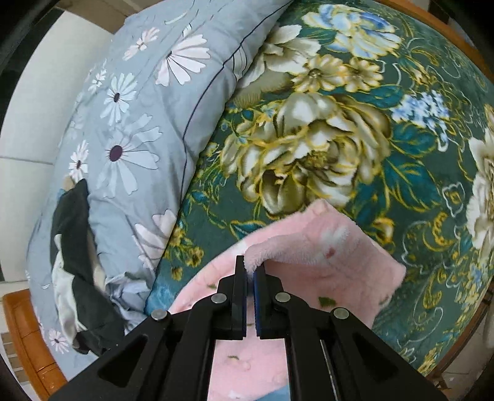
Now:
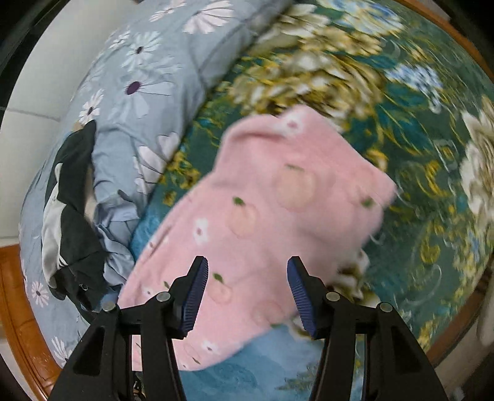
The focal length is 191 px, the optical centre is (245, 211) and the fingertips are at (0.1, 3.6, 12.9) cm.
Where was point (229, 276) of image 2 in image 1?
[244, 354]
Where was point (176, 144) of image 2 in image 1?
[173, 221]
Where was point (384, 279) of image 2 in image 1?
[388, 330]
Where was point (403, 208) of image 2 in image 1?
[408, 270]
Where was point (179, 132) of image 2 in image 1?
[174, 209]
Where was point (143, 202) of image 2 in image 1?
[151, 277]
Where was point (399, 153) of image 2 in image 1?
[406, 214]
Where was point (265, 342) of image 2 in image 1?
[283, 390]
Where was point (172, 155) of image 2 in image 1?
[171, 231]
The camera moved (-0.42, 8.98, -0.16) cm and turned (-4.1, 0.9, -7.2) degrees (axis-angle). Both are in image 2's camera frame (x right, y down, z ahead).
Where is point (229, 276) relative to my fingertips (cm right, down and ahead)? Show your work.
In image 1: (244, 354)
Lens distortion: too large to triangulate
Depth: about 23.3 cm
Right of the camera: about -2.1 cm
Down from the camera: about 8.4 cm
Offset = (right, down, depth) - fingertips = (-2.1, 8.4, 23.3) - (0.1, 3.6, 12.9) = (-2.2, 4.8, 10.4) cm
Between the fingers? no
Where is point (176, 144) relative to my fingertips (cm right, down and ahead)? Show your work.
In image 1: (173, 221)
Lens distortion: too large to triangulate
Depth: about 28.3 cm
Right of the camera: about -11.2 cm
Down from the camera: about -10.9 cm
Offset = (right, down, depth) - fingertips = (-11.2, -10.9, 28.3) - (0.1, 3.6, 12.9) = (-11.3, -14.5, 15.4) cm
Between the fingers? no
